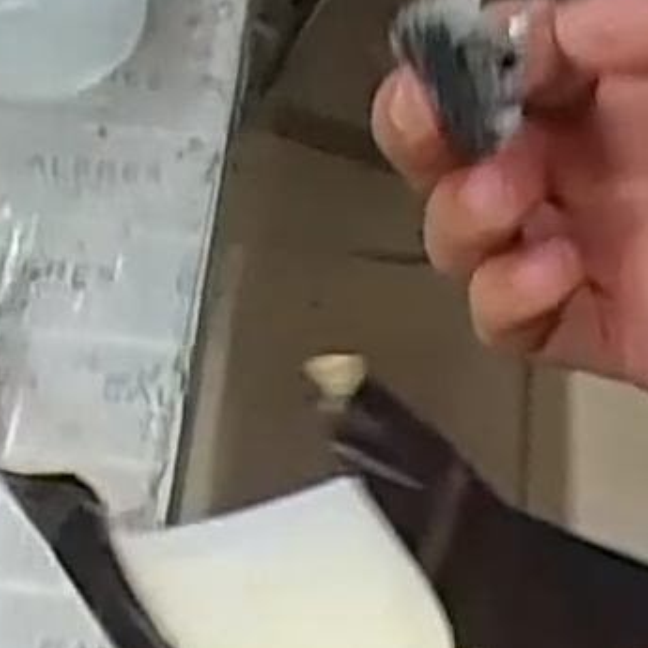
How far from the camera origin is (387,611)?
120 mm

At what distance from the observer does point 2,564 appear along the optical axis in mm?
499

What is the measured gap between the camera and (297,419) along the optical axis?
1.52 meters

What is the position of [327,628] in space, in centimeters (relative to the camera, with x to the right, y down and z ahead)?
(0.0, 2.7, 12.3)

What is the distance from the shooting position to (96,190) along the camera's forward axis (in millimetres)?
621

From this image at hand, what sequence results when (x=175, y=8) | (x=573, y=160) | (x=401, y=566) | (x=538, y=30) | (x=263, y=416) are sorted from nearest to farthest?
(x=401, y=566), (x=538, y=30), (x=573, y=160), (x=175, y=8), (x=263, y=416)

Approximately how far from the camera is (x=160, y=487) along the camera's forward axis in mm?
528

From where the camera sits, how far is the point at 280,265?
1.71 m

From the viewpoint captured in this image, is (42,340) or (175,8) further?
(175,8)

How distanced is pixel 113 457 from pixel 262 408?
0.98 metres

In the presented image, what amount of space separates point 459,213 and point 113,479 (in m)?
0.31

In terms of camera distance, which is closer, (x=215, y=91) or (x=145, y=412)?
(x=145, y=412)

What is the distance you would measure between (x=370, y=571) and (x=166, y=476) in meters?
0.42

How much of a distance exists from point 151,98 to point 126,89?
14 millimetres

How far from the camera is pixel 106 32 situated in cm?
64.6

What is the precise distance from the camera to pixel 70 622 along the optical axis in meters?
0.48

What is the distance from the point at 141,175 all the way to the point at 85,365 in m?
0.10

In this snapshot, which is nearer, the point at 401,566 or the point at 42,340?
the point at 401,566

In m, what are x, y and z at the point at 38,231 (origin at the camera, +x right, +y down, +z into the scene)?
(-0.122, -0.040, 0.600)

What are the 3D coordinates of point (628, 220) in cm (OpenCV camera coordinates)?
(6.0, -2.0, 28.9)

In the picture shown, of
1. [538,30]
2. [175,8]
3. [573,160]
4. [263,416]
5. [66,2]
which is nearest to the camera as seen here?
[538,30]

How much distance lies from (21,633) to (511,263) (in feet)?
0.94

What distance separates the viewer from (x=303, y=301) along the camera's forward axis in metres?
1.67
